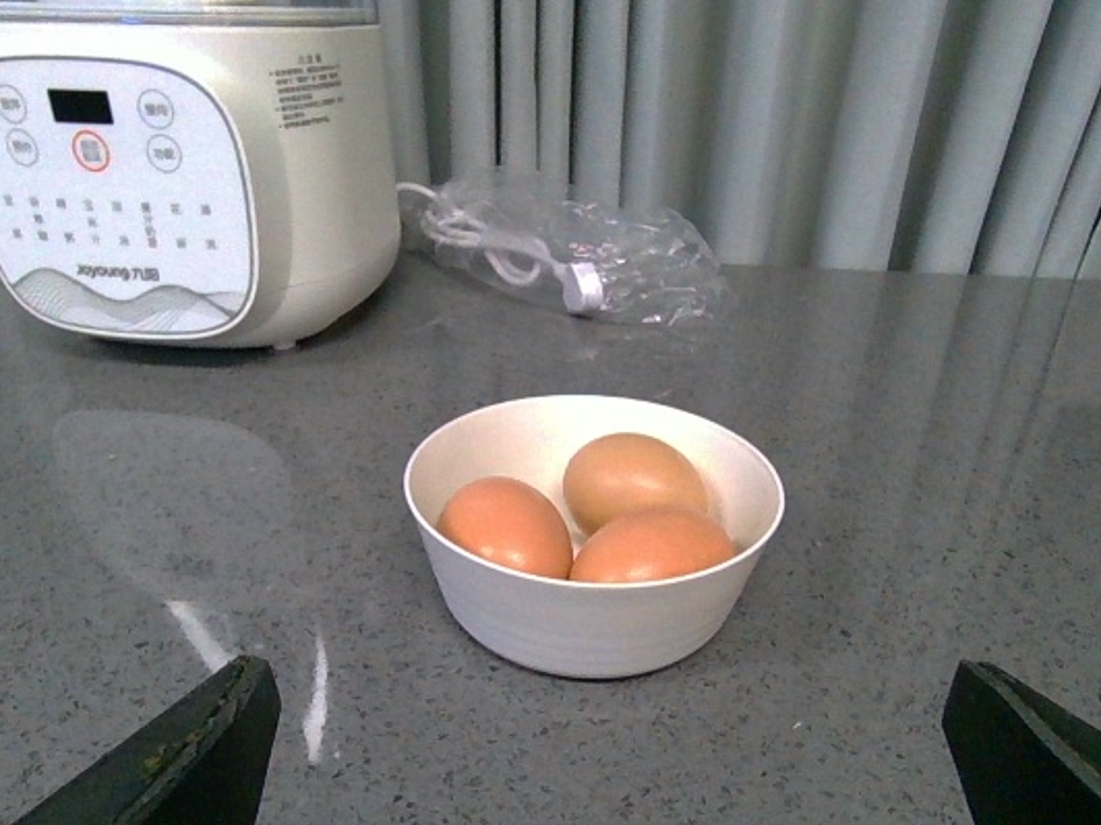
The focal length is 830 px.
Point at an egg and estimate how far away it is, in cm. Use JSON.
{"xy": [497, 517], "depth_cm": 25.0}
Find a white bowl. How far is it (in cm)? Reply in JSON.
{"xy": [557, 627], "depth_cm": 22.8}
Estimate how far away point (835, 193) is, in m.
0.64
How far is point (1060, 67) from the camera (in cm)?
57.2
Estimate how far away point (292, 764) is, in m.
0.22
